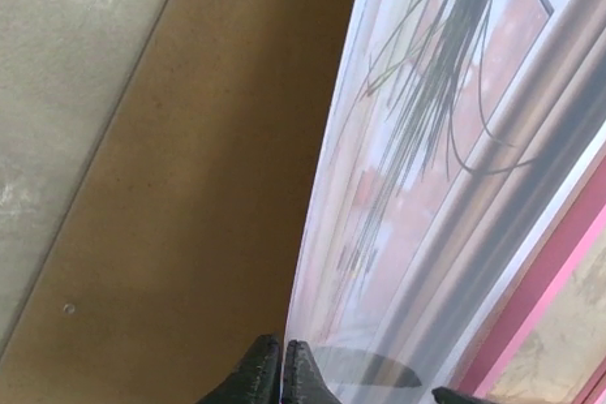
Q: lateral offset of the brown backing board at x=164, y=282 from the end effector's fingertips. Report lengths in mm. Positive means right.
-50
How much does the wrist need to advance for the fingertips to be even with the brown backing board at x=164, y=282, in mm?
58
